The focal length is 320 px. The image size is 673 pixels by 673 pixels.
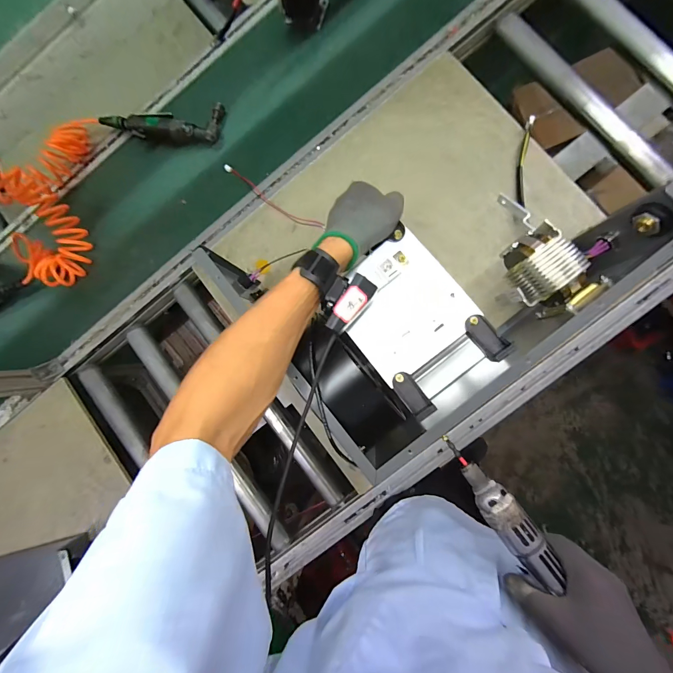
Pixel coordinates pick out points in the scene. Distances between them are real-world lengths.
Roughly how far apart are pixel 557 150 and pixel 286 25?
0.775 meters

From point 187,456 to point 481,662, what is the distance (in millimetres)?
270

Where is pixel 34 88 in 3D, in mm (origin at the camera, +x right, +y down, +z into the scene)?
(-322, -264, 342)

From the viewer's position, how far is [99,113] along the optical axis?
723 millimetres

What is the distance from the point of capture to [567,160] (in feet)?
2.824

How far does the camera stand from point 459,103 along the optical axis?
641 millimetres

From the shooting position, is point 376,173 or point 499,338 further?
point 376,173

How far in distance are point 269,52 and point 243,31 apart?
0.086m

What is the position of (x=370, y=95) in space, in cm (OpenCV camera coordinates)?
(7.1, -50.6, 67.3)

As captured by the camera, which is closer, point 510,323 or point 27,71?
point 27,71

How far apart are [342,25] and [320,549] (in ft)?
3.597

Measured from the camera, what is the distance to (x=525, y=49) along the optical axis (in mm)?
669

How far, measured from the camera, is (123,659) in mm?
139

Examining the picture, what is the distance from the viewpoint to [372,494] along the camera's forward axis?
0.634 meters

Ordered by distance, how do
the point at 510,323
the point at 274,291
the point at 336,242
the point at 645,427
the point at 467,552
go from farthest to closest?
1. the point at 645,427
2. the point at 510,323
3. the point at 467,552
4. the point at 336,242
5. the point at 274,291

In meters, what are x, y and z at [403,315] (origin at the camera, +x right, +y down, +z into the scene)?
(0.085, -0.027, 0.406)

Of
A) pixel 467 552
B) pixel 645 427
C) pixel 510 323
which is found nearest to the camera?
pixel 467 552

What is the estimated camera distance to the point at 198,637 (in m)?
0.153

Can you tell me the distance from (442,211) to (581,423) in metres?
1.155

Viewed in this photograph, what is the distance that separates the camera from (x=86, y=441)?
718 millimetres

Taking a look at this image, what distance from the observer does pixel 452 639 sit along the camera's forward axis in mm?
265

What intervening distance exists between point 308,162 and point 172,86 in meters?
0.374

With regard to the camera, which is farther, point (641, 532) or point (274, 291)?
point (641, 532)
